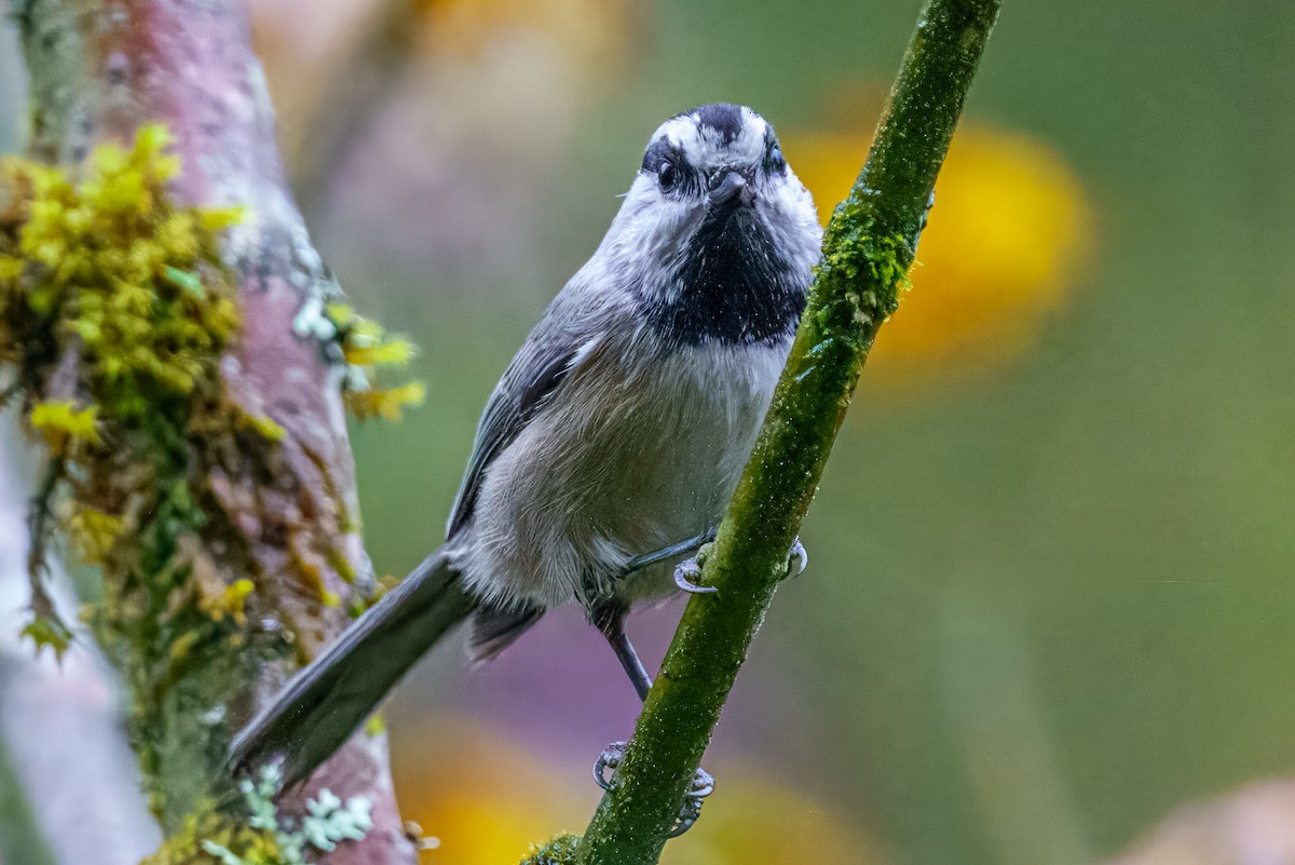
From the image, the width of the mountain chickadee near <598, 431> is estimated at 1.8 in.
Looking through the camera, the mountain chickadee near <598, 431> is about 7.7 in away.
